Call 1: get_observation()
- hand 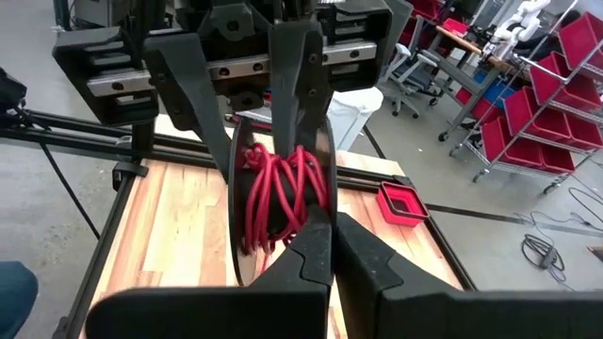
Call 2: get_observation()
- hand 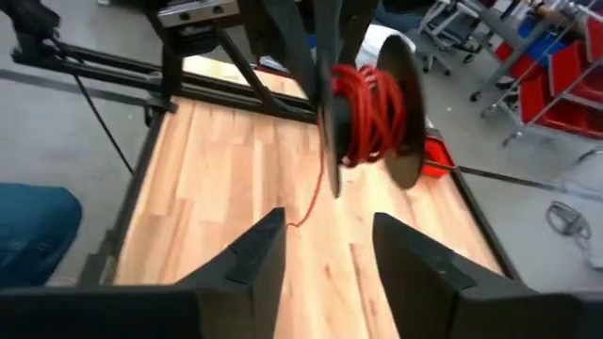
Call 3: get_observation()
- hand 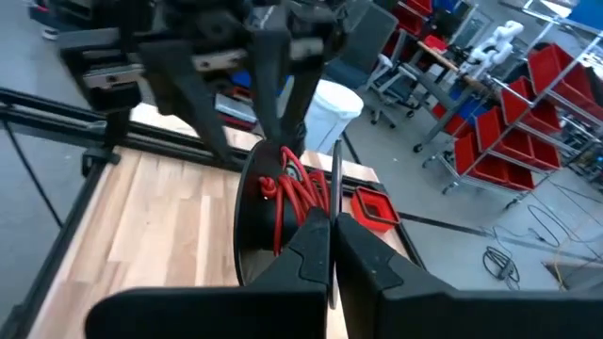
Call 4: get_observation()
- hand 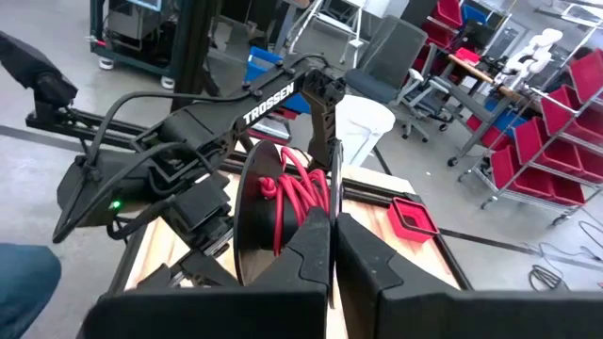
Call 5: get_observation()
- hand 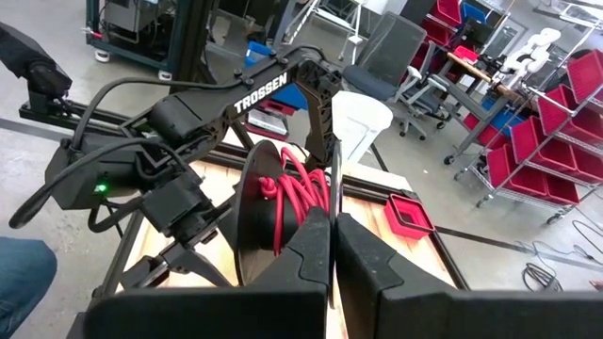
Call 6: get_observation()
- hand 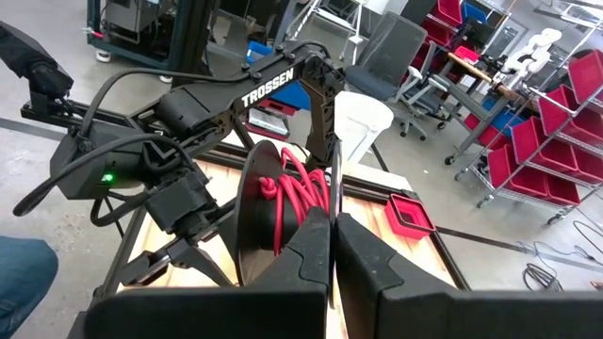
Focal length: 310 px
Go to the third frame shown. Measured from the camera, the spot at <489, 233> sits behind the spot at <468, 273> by 68cm.
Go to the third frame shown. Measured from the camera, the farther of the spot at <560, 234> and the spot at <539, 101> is the spot at <560, 234>.
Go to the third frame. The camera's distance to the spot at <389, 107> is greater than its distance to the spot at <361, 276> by 437cm.
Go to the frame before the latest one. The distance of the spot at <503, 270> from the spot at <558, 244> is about 131cm.
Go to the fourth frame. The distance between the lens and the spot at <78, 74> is 209cm.
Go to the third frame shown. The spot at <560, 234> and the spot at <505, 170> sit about 141cm from each other.
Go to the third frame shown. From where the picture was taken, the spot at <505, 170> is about 323cm away.
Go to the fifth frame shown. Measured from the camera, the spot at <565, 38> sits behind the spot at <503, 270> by 66cm.
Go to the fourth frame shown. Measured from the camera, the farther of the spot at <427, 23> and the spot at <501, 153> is the spot at <427, 23>.
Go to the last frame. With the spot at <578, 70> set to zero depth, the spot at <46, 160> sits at -123cm.
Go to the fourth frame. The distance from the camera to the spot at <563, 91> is 269cm.
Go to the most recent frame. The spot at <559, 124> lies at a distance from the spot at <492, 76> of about 102cm.
